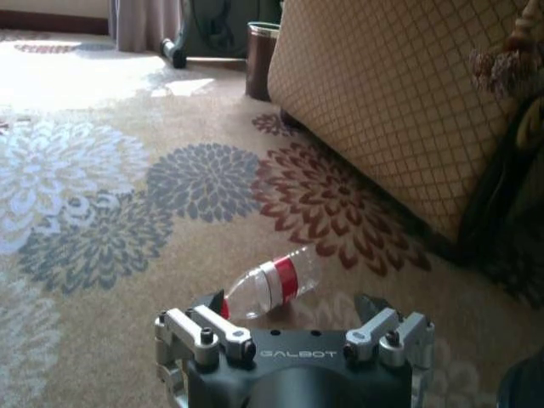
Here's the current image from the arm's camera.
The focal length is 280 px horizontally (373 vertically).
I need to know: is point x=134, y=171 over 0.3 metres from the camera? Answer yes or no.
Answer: yes
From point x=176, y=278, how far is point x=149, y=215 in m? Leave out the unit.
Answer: 0.186
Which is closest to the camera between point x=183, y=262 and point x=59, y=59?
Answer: point x=183, y=262
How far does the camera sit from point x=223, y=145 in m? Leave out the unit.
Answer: 0.964
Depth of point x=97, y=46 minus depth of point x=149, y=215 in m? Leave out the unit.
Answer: 1.202
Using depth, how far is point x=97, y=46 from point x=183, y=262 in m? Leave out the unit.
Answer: 1.875
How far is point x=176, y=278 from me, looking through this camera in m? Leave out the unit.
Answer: 0.527
